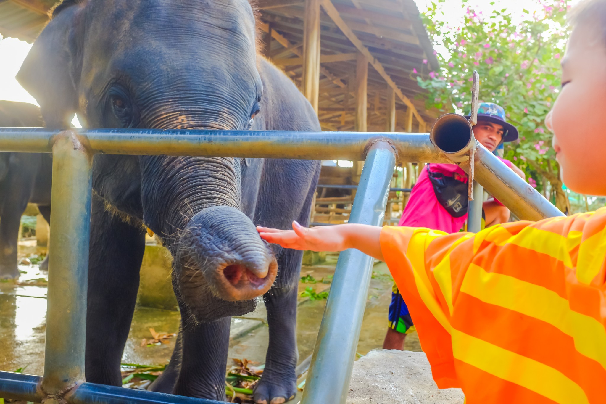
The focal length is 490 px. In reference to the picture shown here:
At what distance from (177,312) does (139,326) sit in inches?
22.3

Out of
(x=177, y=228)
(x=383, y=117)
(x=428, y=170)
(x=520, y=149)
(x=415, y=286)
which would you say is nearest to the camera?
(x=415, y=286)

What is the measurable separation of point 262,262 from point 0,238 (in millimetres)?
5928

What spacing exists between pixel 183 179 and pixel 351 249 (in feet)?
3.32

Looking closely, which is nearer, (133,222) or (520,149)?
(133,222)

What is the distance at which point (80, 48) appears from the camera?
2311 millimetres

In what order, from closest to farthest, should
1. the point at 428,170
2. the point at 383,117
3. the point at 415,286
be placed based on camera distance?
1. the point at 415,286
2. the point at 428,170
3. the point at 383,117

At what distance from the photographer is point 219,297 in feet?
4.55

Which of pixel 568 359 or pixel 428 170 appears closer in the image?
pixel 568 359

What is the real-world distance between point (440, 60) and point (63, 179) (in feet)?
24.0

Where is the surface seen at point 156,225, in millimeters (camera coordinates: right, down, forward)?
(-559, 88, 1875)

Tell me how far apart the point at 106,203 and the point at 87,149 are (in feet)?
4.88

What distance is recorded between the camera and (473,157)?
936mm

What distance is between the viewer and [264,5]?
6.22 meters

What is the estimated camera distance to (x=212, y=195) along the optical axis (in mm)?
1609

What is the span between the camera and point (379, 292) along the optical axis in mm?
5777

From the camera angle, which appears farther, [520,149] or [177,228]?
[520,149]

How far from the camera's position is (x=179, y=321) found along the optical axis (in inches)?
161

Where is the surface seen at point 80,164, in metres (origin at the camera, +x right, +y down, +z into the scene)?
(-0.46, -0.08, 1.01)

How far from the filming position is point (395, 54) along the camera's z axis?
26.3 feet

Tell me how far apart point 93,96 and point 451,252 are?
1822mm

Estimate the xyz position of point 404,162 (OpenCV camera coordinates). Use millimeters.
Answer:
(202, -79, 979)

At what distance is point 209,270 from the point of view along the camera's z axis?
1199mm
